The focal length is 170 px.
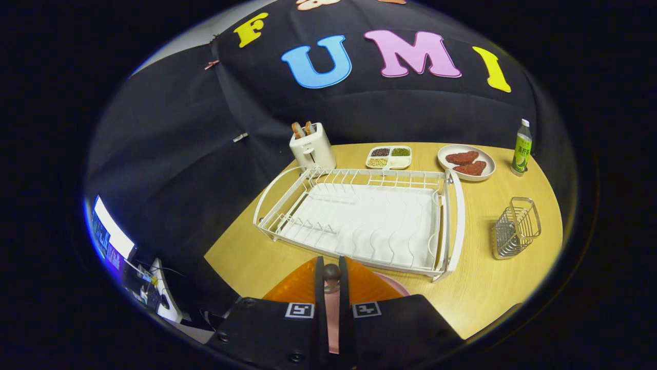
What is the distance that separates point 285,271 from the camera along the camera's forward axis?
1.050 ft

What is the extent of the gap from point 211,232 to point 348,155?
0.823 m

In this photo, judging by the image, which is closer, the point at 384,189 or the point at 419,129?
the point at 384,189

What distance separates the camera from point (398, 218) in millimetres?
342

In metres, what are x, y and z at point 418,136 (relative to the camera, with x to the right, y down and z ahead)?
(0.373, -0.276, 0.630)

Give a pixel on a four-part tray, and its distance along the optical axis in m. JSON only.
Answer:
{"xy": [389, 158], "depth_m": 0.543}

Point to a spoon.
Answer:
[332, 273]

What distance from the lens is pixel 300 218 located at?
44.5 cm

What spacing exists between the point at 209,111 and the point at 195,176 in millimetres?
418

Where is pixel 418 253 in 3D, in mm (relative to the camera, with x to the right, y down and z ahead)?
(158, 132, 265)

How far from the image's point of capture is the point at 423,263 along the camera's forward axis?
0.244 m

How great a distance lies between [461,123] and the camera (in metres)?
0.493

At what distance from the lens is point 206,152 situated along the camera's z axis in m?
0.671

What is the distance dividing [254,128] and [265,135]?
3.35 inches

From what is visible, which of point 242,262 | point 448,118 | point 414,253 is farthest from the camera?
point 448,118

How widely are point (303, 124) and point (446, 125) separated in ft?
2.234

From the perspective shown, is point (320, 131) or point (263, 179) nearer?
point (320, 131)

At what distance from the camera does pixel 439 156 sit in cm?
45.5

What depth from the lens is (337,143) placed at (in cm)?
81.5
